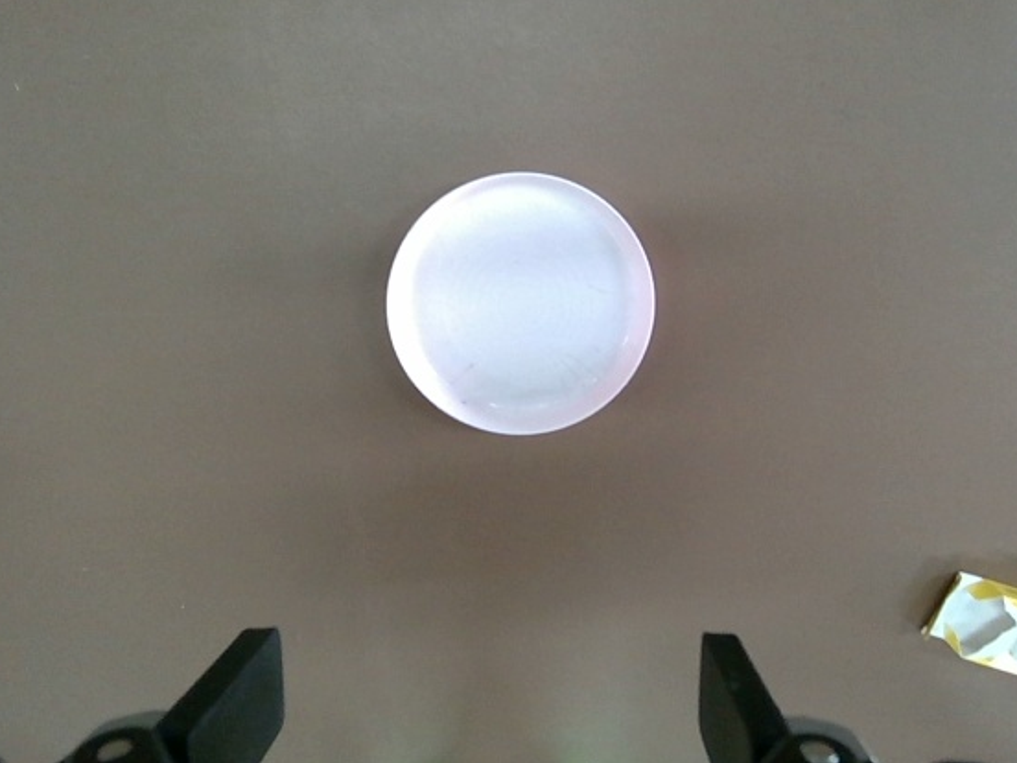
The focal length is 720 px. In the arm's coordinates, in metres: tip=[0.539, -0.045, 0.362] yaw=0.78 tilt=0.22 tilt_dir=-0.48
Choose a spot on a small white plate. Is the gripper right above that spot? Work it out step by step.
Small white plate: pixel (522, 286)
Spot straight below the gripper: (489, 314)
Offset right in the image ≈ 0.024 m
Offset up in the image ≈ 0.019 m
Image right, in the arm's axes = (cos(yaw), sin(yaw)) = (cos(0.78), sin(0.78)) = (0.711, 0.703)
Image up, in the arm's axes = (-sin(yaw), cos(yaw)) = (-0.703, 0.711)
Move = offset right × image right + offset up × image up = 0.024 × (0.711, 0.703) + 0.019 × (-0.703, 0.711) = (0.004, 0.030) m
Target = tip + move = (0.539, -0.045) + (0.004, 0.030) = (0.543, -0.015) m
Length of the move = √(0.004² + 0.030²) = 0.030 m
Lined up (within 0.02 m)? 0.030 ≥ 0.02, so no
